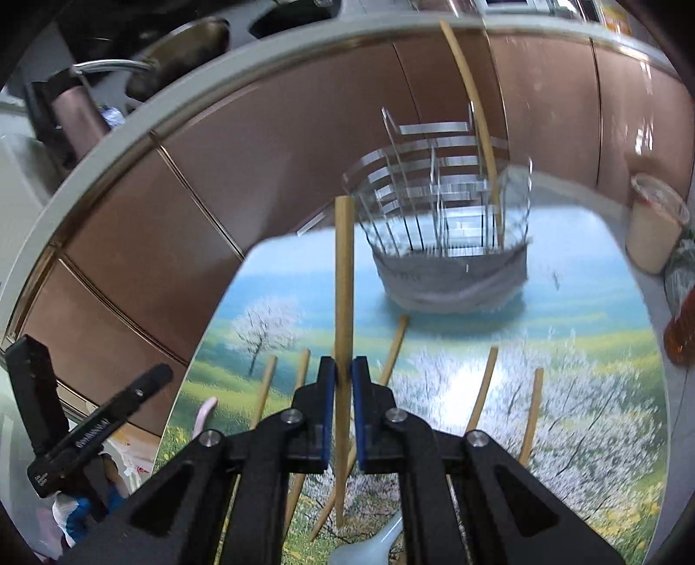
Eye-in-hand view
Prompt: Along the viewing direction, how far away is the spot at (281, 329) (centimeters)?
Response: 32.0

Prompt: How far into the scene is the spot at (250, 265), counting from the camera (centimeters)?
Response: 44.4

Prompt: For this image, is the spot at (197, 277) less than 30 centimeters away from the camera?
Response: No.

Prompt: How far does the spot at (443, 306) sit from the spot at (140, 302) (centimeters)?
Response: 48.9

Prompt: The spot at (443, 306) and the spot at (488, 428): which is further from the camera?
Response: spot at (443, 306)

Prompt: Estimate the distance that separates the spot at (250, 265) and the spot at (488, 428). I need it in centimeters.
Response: 42.1

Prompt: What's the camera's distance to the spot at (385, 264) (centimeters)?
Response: 23.2

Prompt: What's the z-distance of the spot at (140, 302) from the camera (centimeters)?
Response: 38.4

